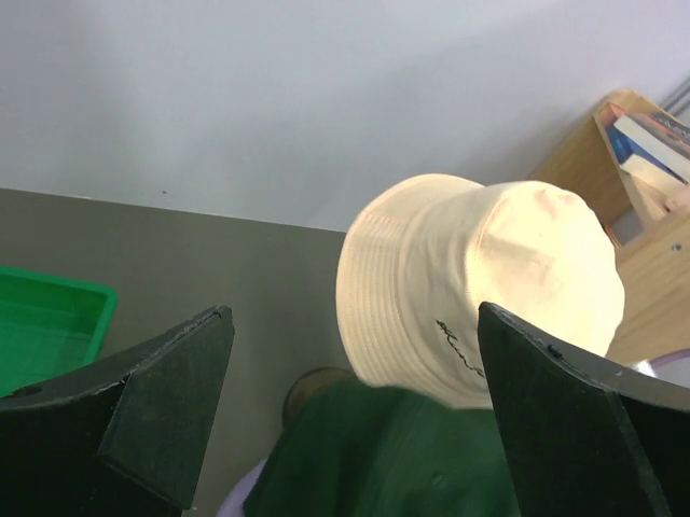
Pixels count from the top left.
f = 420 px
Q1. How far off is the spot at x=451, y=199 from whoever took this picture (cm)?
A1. 36.9 centimeters.

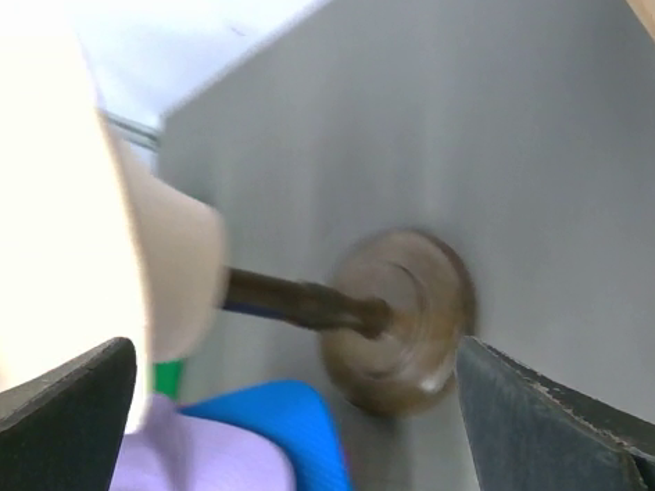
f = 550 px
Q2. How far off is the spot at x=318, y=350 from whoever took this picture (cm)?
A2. 48.4 centimeters.

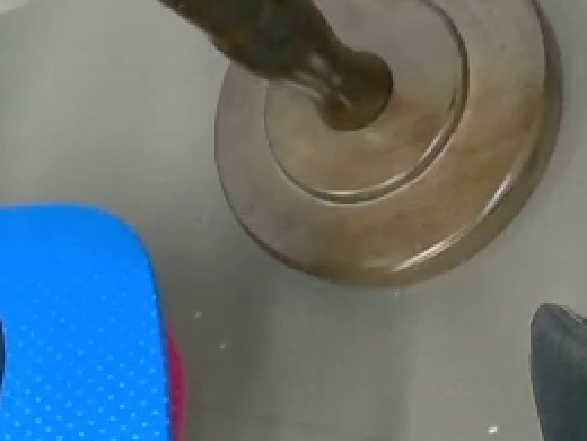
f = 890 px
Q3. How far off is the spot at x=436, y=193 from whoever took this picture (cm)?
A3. 33.8 centimeters.

